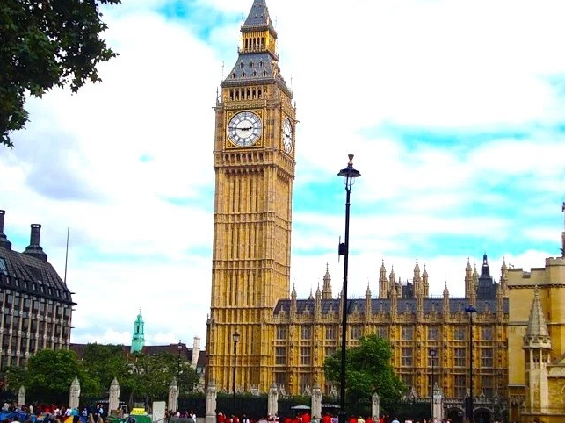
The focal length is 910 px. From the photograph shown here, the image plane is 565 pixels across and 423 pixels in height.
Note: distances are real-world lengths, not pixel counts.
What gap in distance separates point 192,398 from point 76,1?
5047 centimetres

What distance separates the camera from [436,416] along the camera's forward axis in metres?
55.2

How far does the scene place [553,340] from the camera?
180ft

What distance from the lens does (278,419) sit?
4683 cm

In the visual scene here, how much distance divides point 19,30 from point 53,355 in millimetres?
60496

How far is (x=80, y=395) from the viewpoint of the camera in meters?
68.3

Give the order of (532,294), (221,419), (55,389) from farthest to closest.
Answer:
(55,389) → (532,294) → (221,419)

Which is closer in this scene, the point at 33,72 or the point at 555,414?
the point at 33,72

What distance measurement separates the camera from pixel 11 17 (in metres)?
17.1

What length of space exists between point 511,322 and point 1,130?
4482 cm

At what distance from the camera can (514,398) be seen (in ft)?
189

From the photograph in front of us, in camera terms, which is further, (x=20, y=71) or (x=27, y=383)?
(x=27, y=383)

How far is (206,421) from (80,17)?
129 ft

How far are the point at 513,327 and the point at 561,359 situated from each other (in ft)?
22.4

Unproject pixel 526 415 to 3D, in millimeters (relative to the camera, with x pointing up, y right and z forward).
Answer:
(-11445, 13684, 50709)

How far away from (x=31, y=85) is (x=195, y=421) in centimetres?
3931

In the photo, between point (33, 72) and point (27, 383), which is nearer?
point (33, 72)

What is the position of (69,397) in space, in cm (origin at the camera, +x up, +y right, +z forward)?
(-1262, -1443, 6172)

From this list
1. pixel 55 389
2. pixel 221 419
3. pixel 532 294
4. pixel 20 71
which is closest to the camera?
pixel 20 71

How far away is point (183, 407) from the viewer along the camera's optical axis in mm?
65056

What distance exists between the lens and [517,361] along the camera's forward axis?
5771 cm

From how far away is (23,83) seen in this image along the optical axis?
59.3 ft

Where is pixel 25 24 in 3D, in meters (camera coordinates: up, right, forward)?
(3.68, -5.05, 17.87)
